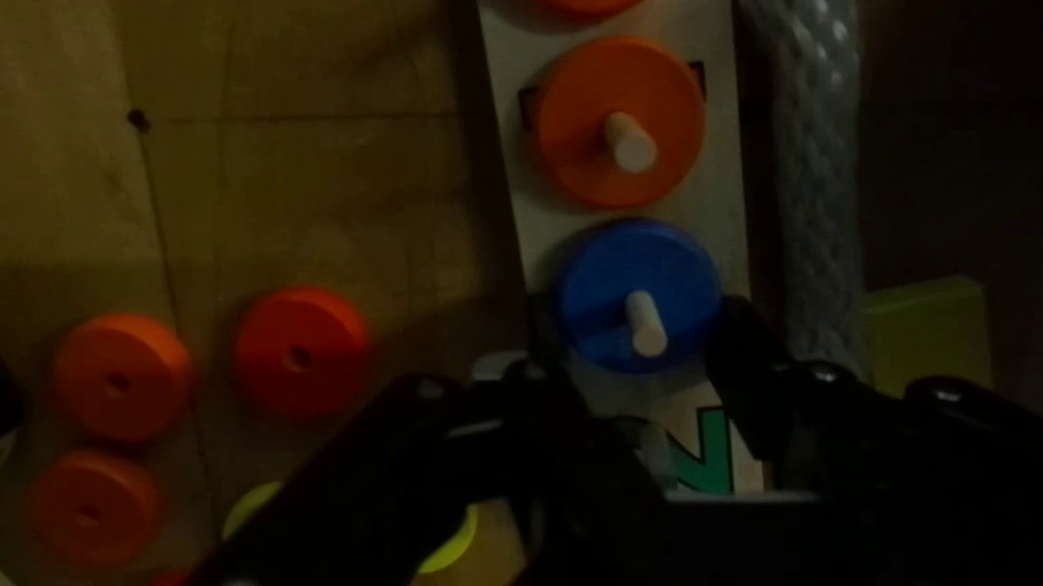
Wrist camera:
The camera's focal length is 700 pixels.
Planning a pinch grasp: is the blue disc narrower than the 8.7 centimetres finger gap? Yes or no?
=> Yes.
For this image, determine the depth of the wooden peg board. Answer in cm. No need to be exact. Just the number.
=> 14
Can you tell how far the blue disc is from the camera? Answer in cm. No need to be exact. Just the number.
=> 15
